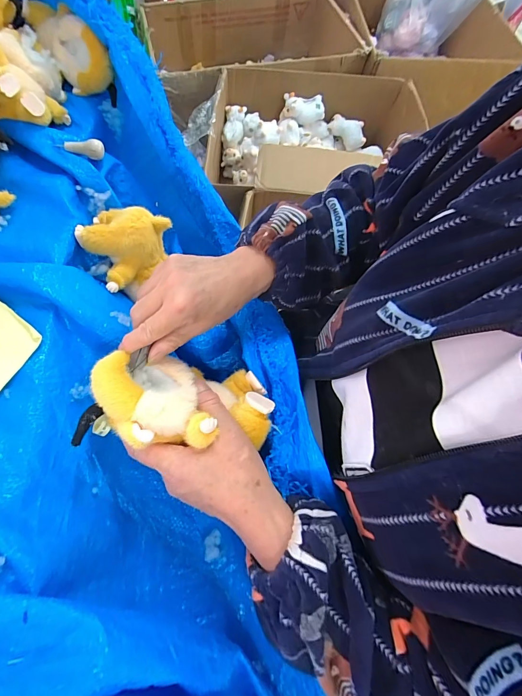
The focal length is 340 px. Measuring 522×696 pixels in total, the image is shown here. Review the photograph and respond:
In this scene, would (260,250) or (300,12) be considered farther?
(300,12)

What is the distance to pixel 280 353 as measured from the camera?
354mm

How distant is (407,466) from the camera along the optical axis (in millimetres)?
225

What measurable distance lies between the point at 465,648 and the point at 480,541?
67 millimetres

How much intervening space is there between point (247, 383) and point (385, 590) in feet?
0.580

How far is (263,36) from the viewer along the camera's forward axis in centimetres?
118.5

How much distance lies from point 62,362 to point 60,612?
0.184m

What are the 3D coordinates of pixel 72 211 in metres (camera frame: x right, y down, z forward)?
(-0.219, -0.160, 0.344)

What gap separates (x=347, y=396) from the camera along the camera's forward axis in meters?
0.298

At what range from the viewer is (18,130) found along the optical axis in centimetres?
34.4

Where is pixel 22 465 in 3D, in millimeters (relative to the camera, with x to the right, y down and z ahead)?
(-191, 90, 260)

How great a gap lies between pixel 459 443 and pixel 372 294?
4.84 inches

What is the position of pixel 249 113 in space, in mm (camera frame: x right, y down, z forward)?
(-41, -743, 959)

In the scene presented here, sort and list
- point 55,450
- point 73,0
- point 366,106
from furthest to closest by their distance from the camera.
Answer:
point 366,106 > point 73,0 > point 55,450

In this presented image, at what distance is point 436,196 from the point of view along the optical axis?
0.842 ft

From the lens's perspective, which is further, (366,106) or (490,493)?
(366,106)

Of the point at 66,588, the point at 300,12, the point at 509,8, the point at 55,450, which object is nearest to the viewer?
the point at 66,588

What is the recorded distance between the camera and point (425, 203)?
26.5 cm

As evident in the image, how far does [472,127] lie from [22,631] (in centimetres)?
42.7

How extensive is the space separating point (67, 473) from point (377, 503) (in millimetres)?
243

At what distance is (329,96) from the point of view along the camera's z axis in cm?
94.2

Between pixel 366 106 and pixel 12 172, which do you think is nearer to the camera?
pixel 12 172

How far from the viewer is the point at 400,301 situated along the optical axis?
0.257 m
